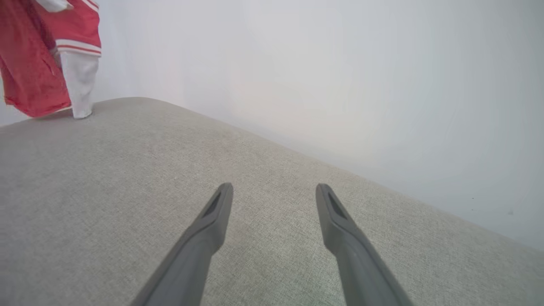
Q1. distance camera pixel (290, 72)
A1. 46.8 centimetres.

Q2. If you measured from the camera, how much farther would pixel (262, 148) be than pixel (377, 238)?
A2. 13.9 centimetres.

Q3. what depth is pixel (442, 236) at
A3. 24.9 centimetres.

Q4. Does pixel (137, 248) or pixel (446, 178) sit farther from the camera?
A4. Pixel (446, 178).

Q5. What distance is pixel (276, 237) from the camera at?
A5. 20.9 centimetres.

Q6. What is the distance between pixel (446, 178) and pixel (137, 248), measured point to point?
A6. 50.9 centimetres.

